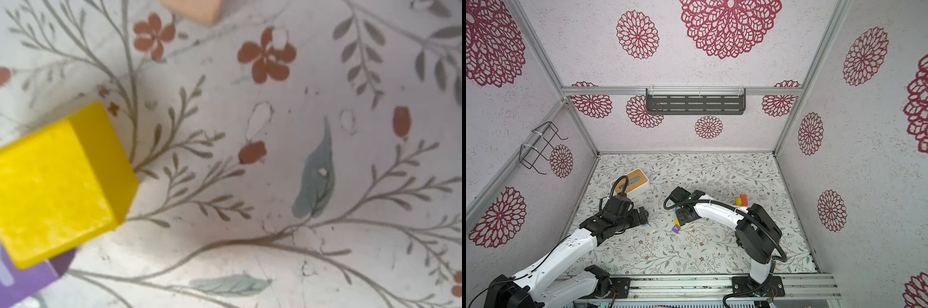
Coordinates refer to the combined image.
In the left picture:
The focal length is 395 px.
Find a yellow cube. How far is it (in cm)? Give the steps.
Position in the image: (51, 184)
Endpoints: (31, 134), (85, 242)
Size in the image = √((85 - 31)² + (242 - 134)²) = 121 px
Actual size ≈ 2.9 cm
Distance = focal length × actual size / size in the image = 395 × 2.9 / 121 = 9.5 cm
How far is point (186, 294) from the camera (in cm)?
13.8
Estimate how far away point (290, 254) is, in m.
0.136
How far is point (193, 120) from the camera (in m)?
0.127
